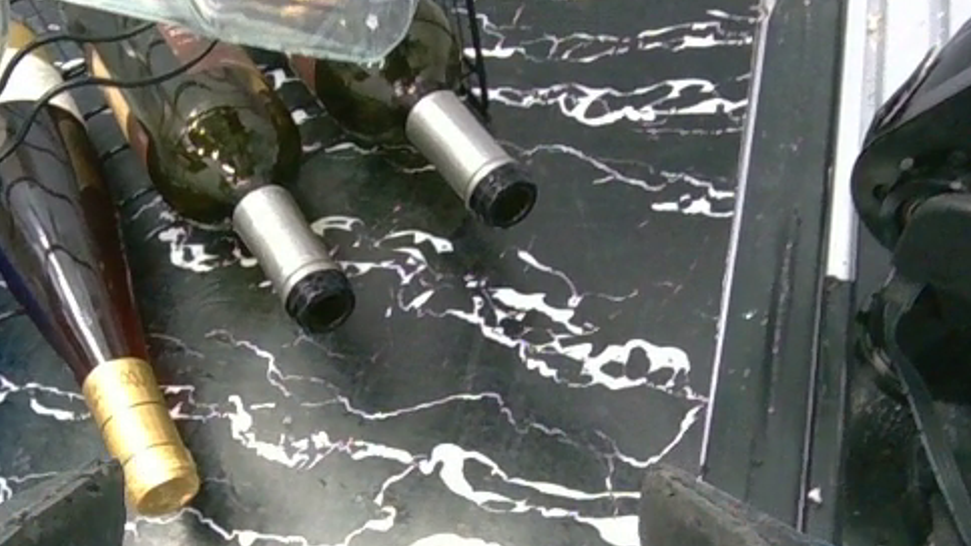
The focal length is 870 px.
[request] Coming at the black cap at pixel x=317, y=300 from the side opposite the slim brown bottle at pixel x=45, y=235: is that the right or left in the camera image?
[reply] Right.
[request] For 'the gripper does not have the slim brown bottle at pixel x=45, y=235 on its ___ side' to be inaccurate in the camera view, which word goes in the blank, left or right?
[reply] Left.
